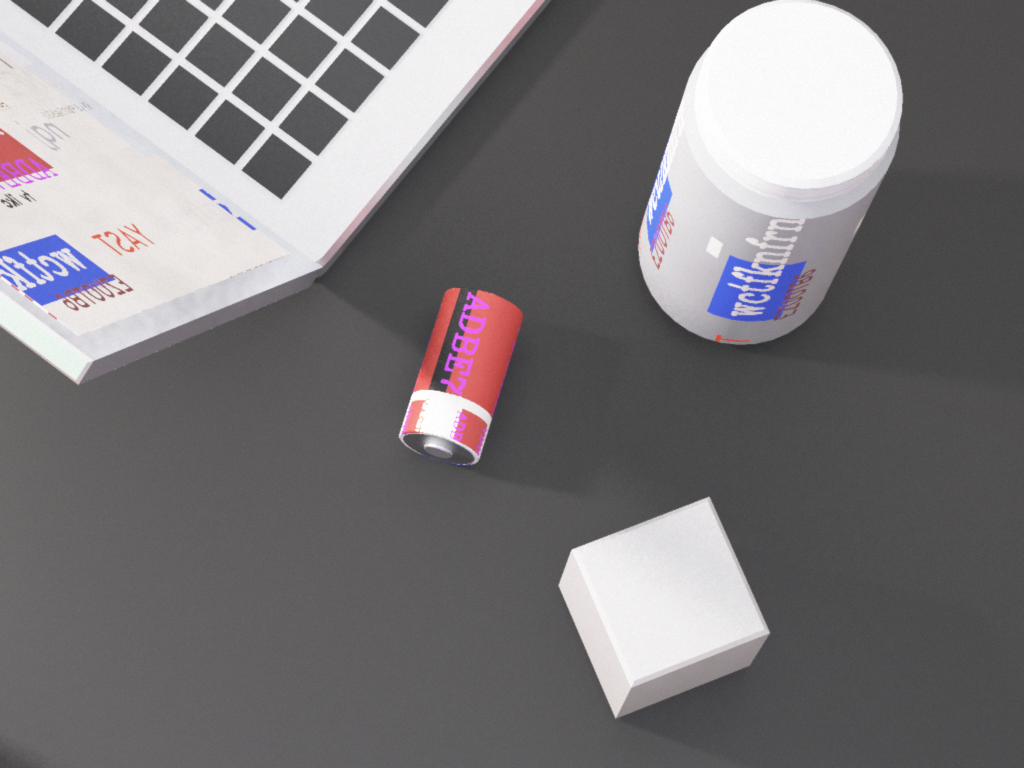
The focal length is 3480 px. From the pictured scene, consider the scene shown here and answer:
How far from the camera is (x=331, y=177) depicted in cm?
111.2

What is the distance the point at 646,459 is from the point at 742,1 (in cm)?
16.3

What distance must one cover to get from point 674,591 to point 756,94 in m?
0.155

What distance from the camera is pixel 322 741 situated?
1068 millimetres

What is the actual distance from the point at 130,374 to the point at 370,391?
0.249 feet

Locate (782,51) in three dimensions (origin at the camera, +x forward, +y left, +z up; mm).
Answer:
(997, -78, 95)

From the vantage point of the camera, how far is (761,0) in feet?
3.793

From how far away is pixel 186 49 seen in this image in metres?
1.121

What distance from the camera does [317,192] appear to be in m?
1.110

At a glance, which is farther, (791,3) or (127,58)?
(127,58)

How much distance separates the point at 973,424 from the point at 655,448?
0.339 feet

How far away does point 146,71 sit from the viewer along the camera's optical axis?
111.7cm

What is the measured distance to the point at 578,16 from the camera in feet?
3.770

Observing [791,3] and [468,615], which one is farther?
[468,615]

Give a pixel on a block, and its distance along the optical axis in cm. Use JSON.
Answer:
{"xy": [662, 607], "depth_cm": 104.2}

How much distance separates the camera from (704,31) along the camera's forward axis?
1151 mm

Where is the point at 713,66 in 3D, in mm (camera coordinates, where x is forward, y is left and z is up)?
(994, -58, 91)

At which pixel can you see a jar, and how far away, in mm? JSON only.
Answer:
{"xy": [769, 170], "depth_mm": 986}
